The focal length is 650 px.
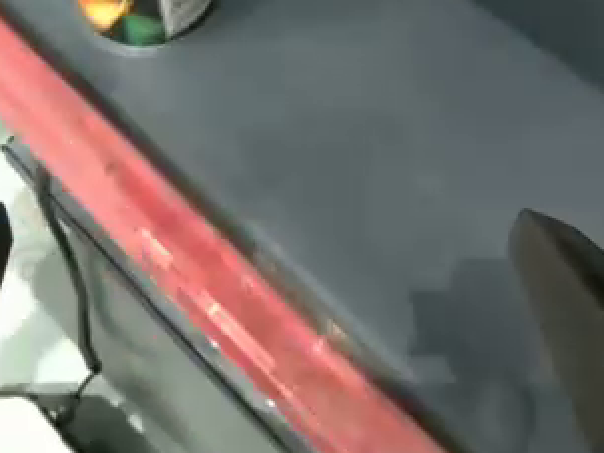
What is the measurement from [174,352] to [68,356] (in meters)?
0.199

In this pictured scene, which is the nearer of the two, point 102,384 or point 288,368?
point 288,368

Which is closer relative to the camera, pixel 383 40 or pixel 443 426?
pixel 443 426

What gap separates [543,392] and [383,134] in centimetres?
11.8

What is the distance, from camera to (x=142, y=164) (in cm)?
27.5

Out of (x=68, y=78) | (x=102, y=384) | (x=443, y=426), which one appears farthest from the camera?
(x=102, y=384)

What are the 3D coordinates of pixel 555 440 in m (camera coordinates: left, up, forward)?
(-0.089, -0.076, 0.243)

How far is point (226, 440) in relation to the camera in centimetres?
108.6

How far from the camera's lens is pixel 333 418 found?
0.825ft

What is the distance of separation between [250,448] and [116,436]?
0.230 m

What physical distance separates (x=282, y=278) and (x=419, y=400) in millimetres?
69

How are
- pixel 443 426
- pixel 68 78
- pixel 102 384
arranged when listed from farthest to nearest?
pixel 102 384 > pixel 68 78 > pixel 443 426

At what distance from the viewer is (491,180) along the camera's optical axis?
0.278 meters

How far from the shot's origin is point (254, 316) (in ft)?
0.860

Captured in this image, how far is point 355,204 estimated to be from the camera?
273 mm

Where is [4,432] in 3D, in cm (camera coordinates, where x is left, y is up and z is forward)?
(45.1, -31.3, 93.3)

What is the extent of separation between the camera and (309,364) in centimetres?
25.6

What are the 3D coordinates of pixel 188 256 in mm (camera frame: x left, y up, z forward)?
(48, -13, 270)

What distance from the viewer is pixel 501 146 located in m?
0.283

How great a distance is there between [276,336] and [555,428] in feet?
0.347

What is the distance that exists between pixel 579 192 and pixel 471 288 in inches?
2.38

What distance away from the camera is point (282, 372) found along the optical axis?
0.258 meters

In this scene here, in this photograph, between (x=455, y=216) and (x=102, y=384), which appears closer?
(x=455, y=216)
